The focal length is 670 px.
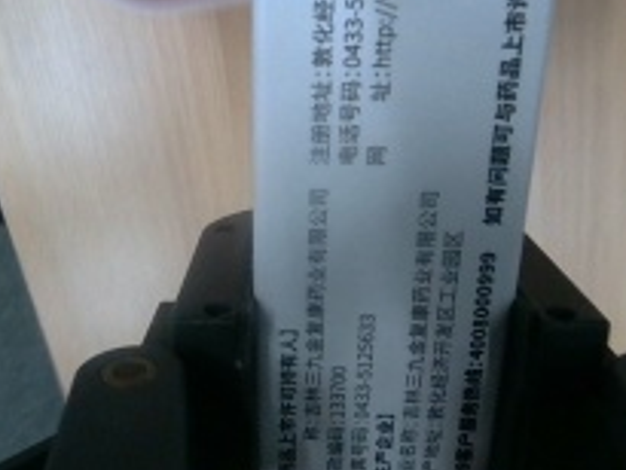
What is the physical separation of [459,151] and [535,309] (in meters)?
0.02

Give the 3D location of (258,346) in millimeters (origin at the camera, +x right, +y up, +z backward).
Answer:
(-7, -13, -79)

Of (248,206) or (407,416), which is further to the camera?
(248,206)

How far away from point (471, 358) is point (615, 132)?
28.5 cm

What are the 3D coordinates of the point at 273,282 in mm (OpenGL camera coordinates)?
(-5, -5, -77)

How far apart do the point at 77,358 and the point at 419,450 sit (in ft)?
0.97

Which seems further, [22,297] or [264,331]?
[22,297]

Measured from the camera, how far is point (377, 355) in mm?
80

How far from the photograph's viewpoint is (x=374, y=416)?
82mm

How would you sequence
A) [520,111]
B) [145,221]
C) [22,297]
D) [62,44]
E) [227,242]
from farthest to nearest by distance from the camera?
[22,297], [145,221], [62,44], [227,242], [520,111]

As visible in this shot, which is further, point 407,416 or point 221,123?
point 221,123

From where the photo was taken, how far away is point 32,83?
29.0 centimetres

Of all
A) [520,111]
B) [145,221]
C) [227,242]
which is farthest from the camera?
[145,221]

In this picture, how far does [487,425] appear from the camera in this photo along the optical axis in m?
0.08

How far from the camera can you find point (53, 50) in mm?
286

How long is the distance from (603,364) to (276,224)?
0.132 ft

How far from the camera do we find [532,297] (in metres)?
0.08

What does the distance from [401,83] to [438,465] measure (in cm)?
4.8

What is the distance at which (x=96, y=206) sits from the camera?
313 millimetres

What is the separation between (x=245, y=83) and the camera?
30.0 cm

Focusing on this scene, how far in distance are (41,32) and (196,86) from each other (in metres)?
0.07

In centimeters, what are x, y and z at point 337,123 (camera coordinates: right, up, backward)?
(0.3, 1.2, -7.0)

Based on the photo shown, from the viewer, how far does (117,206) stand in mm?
315
